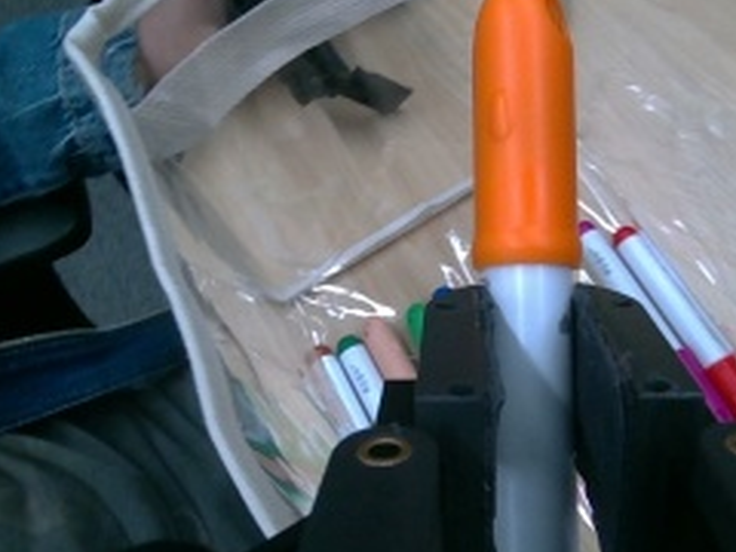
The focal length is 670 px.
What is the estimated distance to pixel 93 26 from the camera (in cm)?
21.5

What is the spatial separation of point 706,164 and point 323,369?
249 millimetres

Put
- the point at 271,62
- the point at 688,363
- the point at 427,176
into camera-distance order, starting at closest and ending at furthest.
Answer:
the point at 271,62, the point at 688,363, the point at 427,176

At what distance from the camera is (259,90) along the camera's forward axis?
0.472 metres

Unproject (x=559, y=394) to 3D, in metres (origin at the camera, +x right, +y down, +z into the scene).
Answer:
(0.028, 0.018, 0.096)

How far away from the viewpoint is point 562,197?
0.107 m

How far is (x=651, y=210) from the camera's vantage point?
364 mm

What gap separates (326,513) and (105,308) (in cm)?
126.9

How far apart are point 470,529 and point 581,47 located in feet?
1.346

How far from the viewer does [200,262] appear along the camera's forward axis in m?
0.425

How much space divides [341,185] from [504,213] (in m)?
0.324

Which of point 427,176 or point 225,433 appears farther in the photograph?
point 427,176

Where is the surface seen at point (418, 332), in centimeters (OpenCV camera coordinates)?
(2.8, 3.0, 35.8)

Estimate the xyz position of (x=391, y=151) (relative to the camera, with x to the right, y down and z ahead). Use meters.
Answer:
(0.016, -0.078, 0.425)

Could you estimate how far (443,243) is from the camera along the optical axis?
0.389 meters

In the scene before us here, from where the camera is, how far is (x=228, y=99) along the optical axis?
0.269 metres

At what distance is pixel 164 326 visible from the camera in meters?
0.475

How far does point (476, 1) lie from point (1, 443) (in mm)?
392

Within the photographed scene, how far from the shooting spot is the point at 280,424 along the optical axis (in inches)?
14.52

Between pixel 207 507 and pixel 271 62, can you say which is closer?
pixel 271 62

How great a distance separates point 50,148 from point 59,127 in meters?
0.017

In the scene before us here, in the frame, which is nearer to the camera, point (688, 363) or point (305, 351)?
point (688, 363)

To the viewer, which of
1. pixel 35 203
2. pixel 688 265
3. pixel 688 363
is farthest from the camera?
pixel 35 203
